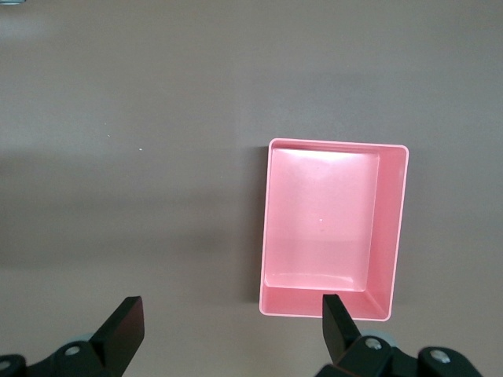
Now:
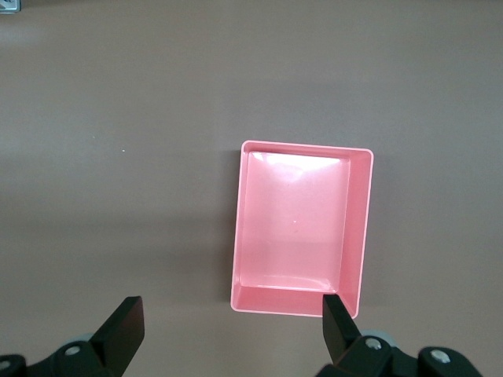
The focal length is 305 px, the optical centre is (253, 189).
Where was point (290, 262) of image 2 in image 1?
[316, 262]
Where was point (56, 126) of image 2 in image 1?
[68, 125]
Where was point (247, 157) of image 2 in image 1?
[271, 154]
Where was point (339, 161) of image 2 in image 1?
[367, 157]
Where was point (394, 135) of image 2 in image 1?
[426, 128]
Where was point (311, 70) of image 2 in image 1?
[338, 59]
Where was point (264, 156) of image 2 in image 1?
[290, 153]
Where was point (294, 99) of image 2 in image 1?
[320, 91]
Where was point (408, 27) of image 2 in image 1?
[443, 11]
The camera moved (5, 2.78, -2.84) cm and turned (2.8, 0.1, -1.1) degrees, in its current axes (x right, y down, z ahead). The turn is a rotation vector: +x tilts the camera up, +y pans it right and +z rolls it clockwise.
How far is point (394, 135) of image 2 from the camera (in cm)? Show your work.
Match in image 1: (426, 128)
Lens distortion: small
Without the rotation = (426, 128) rotated by (-2.8, -0.1, 1.1) degrees = (425, 147)
Disparity in x = 425 - 394 = 31 px
Pixels from centre = 425 - 253 = 172 px
Depth = (focal length × move right - pixels from centre × move ahead) / disparity = (305 × 5 - 172 × (-2.84)) / 31 = (1525 - (-488.48)) / 31 = 2013.48 / 31 = 65.0 cm
